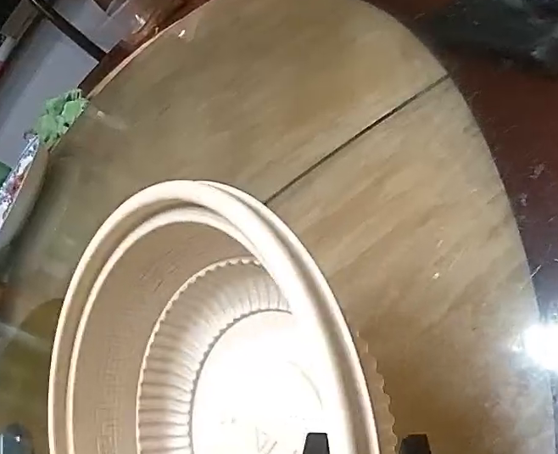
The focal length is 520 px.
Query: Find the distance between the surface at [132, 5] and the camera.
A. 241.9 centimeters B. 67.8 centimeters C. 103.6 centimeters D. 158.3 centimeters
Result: B
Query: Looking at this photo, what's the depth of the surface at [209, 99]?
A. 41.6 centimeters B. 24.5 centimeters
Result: A
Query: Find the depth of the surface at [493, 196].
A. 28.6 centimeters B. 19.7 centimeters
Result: B
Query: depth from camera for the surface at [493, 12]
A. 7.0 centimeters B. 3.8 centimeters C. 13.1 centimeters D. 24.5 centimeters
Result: D
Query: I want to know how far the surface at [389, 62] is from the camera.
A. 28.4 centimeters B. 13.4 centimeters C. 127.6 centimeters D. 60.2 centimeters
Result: A
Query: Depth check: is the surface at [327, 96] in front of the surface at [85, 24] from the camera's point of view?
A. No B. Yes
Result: B
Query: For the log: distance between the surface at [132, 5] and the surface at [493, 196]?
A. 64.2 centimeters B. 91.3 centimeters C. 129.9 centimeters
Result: A
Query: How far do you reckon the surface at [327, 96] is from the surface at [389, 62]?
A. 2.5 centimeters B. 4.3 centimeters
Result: B
